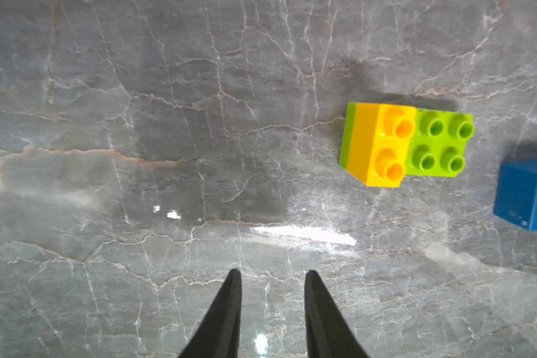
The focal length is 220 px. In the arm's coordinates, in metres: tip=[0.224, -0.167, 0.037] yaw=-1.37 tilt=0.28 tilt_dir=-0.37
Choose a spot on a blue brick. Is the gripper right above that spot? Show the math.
Blue brick: pixel (526, 207)
Where the gripper would land: (262, 240)
Gap right in the picture ≈ 0.144 m
Gap up in the picture ≈ 0.018 m
Picture right, in the arm's axes = (cos(yaw), sin(yaw)) = (cos(-1.37), sin(-1.37)) = (0.199, -0.980)
Picture up, in the arm's axes = (-sin(yaw), cos(yaw)) = (0.980, 0.199)
Move = gap right × picture right + gap up × picture up = 0.144 × (0.199, -0.980) + 0.018 × (0.980, 0.199) = (0.046, -0.138) m
New position = tip + move = (0.224, -0.167) + (0.046, -0.138) = (0.270, -0.305) m
Length of the move = √(0.046² + (-0.138)²) = 0.145 m
Lined up (within 0.02 m)? 0.145 ≥ 0.02, so no
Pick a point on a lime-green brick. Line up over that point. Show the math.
Lime-green brick: pixel (444, 129)
Where the gripper would land: (262, 240)
Gap right in the picture ≈ 0.086 m
Gap up in the picture ≈ 0.059 m
Picture right, in the arm's axes = (cos(yaw), sin(yaw)) = (cos(-1.37), sin(-1.37)) = (0.199, -0.980)
Picture up, in the arm's axes = (-sin(yaw), cos(yaw)) = (0.980, 0.199)
Move = gap right × picture right + gap up × picture up = 0.086 × (0.199, -0.980) + 0.059 × (0.980, 0.199) = (0.075, -0.073) m
New position = tip + move = (0.224, -0.167) + (0.075, -0.073) = (0.299, -0.240) m
Length of the move = √(0.075² + (-0.073)²) = 0.105 m
Already lined up (within 0.02 m)? 0.105 ≥ 0.02, so no
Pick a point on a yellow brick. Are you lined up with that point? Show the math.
Yellow brick: pixel (385, 122)
Where the gripper would land: (262, 240)
Gap right in the picture ≈ 0.047 m
Gap up in the picture ≈ 0.063 m
Picture right, in the arm's axes = (cos(yaw), sin(yaw)) = (cos(-1.37), sin(-1.37)) = (0.199, -0.980)
Picture up, in the arm's axes = (-sin(yaw), cos(yaw)) = (0.980, 0.199)
Move = gap right × picture right + gap up × picture up = 0.047 × (0.199, -0.980) + 0.063 × (0.980, 0.199) = (0.071, -0.034) m
New position = tip + move = (0.224, -0.167) + (0.071, -0.034) = (0.295, -0.201) m
Length of the move = √(0.071² + (-0.034)²) = 0.079 m
Lined up (within 0.02 m)? 0.079 ≥ 0.02, so no
